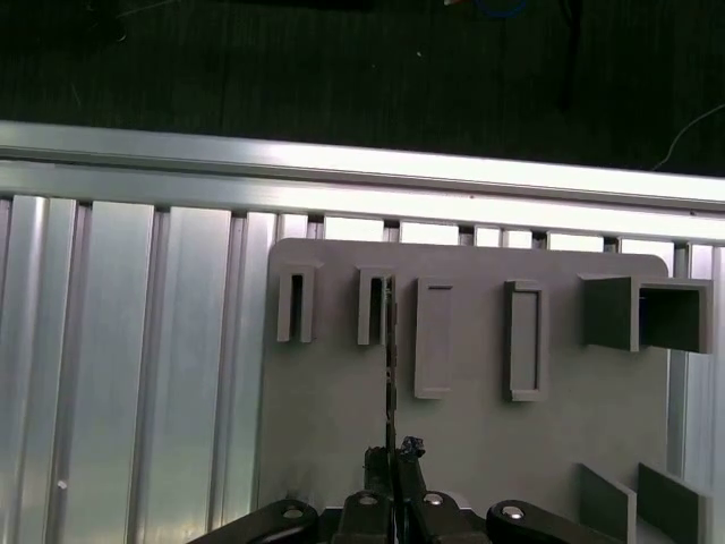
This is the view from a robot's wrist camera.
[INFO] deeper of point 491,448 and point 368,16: point 368,16
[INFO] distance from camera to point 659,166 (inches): 43
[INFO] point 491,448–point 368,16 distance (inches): 43
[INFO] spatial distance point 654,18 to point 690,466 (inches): 50
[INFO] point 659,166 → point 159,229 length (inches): 48
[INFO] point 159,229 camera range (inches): 9
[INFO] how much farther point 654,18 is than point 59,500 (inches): 35
